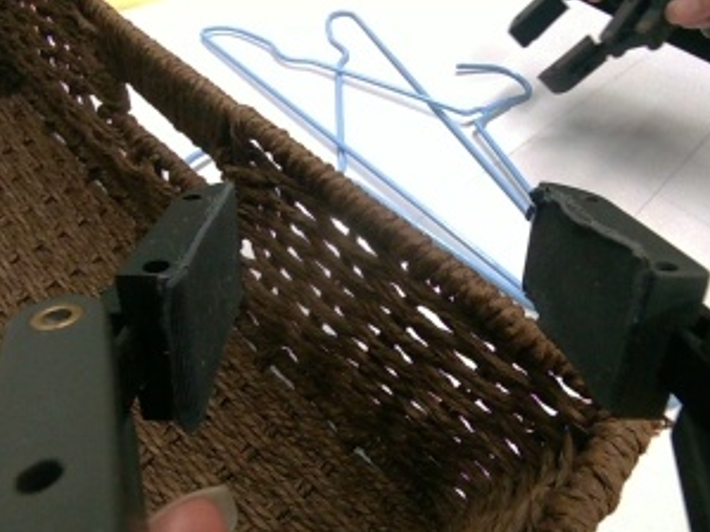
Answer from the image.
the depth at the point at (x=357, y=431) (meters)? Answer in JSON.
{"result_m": 0.216}
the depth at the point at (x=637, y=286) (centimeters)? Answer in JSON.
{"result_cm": 7.9}
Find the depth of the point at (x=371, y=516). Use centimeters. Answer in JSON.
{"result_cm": 20.1}
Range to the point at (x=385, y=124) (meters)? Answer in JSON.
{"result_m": 0.368}
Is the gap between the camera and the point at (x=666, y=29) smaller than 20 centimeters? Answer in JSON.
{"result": false}
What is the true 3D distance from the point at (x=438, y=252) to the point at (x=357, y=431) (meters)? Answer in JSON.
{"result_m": 0.108}
